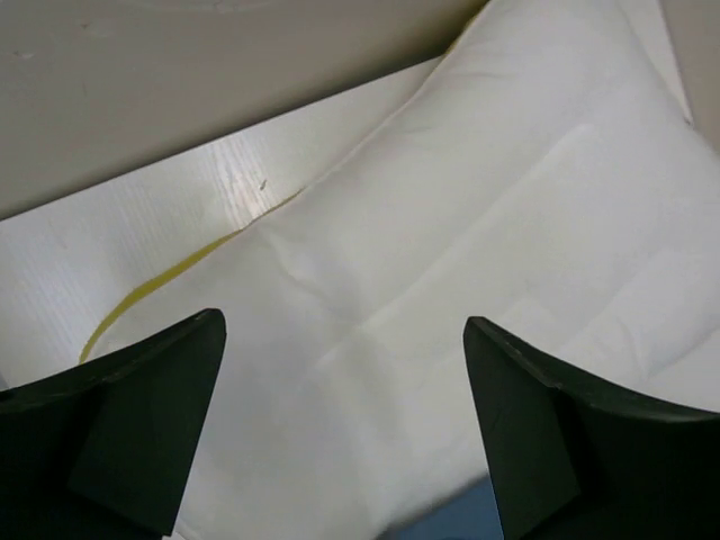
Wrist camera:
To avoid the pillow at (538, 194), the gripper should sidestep left.
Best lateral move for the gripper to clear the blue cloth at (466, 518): left.
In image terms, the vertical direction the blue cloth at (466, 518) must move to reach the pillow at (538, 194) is up.
